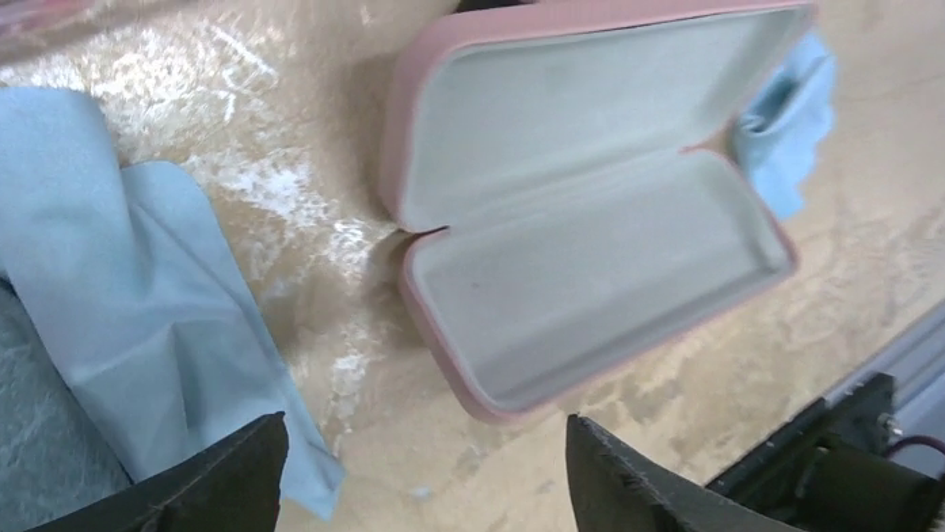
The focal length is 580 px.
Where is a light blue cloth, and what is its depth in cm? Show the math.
Location: (102, 238)
Edges: (64, 379), (230, 252)
Apparent size = √((230 − 64)² + (379 − 252)²) = 209 px
Actual size ≈ 5.7 cm
Depth = focal length × actual size / apparent size = 580 × 5.7 / 209 = 15.8 cm
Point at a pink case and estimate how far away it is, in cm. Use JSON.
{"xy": [605, 236], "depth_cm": 23.3}
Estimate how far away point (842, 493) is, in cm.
35.5
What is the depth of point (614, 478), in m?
0.10
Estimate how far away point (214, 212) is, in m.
0.17
